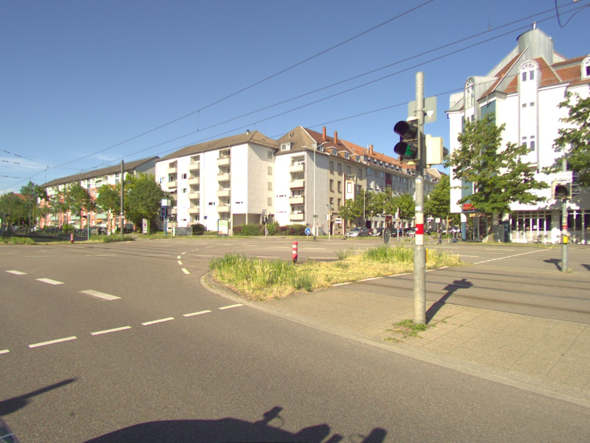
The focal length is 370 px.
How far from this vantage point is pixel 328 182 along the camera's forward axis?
219 feet

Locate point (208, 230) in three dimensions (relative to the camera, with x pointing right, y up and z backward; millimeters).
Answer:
(-15613, -1559, -65006)

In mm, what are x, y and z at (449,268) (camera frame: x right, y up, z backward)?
(5045, -1511, -12501)

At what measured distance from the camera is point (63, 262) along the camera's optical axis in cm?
1482

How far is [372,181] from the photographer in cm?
8079

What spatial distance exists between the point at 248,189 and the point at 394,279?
168 feet

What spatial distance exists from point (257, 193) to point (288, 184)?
5.53 metres

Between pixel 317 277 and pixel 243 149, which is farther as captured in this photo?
pixel 243 149

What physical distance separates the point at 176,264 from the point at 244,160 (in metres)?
47.6

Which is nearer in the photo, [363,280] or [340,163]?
[363,280]

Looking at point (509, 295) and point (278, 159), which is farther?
point (278, 159)

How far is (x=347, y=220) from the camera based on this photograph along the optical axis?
237 ft

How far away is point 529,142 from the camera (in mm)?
35147

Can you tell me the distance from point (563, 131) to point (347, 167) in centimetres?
4271

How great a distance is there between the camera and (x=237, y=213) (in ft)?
199

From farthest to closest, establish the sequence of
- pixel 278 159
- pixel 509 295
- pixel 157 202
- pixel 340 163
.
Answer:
pixel 340 163, pixel 278 159, pixel 157 202, pixel 509 295

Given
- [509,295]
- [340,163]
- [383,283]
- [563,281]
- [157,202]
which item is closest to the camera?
[509,295]

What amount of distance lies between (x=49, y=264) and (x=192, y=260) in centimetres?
550

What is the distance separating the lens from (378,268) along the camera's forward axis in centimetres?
1241

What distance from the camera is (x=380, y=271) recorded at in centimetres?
1093

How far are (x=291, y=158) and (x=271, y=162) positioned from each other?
3.86m

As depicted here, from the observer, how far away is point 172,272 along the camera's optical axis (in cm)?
1098

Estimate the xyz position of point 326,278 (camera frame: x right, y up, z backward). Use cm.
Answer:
(74, -131, -884)
